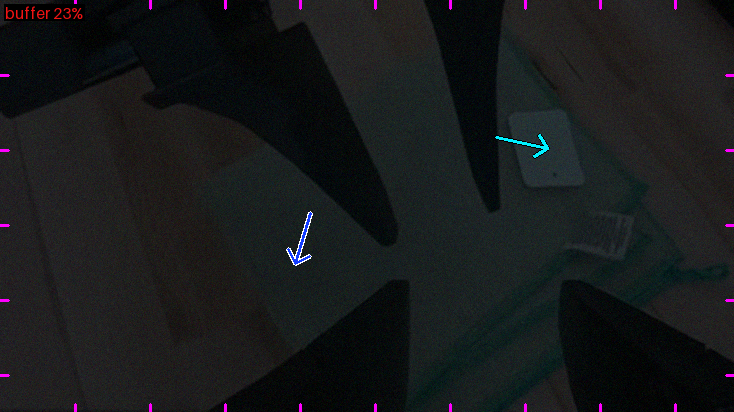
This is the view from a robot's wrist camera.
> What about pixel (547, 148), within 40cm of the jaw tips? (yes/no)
Yes
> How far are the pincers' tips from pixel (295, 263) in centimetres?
19.9cm
